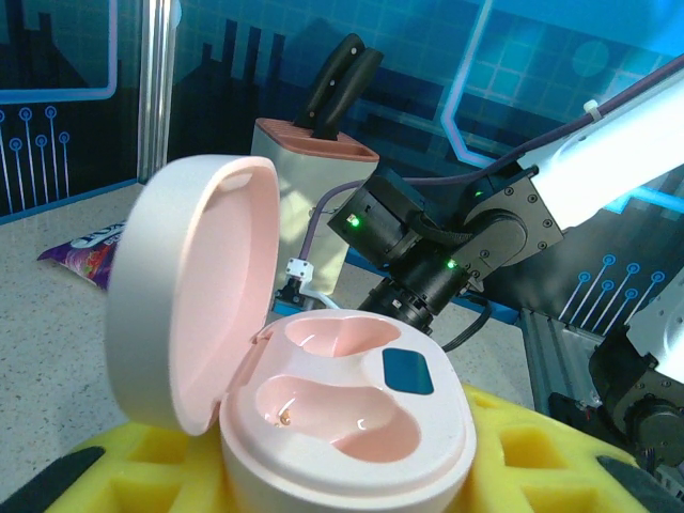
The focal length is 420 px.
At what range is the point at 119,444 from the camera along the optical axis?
0.063 m

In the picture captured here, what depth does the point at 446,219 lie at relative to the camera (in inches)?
13.91

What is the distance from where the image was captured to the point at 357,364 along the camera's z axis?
0.072 meters

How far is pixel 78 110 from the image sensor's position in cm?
62.8

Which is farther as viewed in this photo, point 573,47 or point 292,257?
point 573,47

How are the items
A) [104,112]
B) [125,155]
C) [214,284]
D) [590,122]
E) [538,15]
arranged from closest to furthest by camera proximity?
[214,284] → [590,122] → [538,15] → [104,112] → [125,155]

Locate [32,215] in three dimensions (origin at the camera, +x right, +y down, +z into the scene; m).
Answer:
(-0.451, -0.059, 0.600)

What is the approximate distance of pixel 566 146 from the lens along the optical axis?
293 millimetres

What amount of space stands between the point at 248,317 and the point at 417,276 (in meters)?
0.270

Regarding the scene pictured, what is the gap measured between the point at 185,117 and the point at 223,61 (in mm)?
130

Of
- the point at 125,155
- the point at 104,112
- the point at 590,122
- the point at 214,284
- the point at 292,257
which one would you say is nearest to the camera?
the point at 214,284

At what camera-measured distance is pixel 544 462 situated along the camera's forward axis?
0.065m

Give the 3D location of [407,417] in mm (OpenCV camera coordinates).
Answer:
(10, 24, 61)

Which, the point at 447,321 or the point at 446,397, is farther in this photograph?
the point at 447,321

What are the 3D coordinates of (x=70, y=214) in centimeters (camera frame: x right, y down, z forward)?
(-39.7, -6.1, 60.2)

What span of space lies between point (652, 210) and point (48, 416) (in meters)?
0.756

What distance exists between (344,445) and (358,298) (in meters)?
0.539

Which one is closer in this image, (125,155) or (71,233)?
(71,233)

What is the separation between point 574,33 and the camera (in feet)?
1.788

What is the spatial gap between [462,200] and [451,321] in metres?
0.300

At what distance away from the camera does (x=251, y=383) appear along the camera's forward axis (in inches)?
2.63

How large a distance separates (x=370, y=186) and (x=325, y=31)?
41.7cm

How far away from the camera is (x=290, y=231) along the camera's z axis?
0.494 meters
